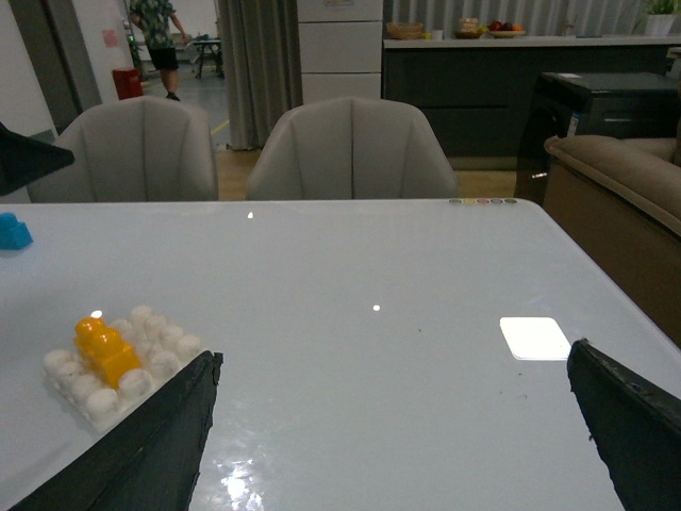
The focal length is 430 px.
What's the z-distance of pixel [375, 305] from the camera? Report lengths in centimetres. 57.0 centimetres.
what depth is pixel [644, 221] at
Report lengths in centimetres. 117.1 centimetres.
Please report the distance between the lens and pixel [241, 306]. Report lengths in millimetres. 570 millimetres.
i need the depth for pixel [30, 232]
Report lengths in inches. 30.4 inches.
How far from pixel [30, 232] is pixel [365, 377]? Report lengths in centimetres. 70.1 centimetres.
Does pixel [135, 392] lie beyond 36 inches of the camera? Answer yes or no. No.
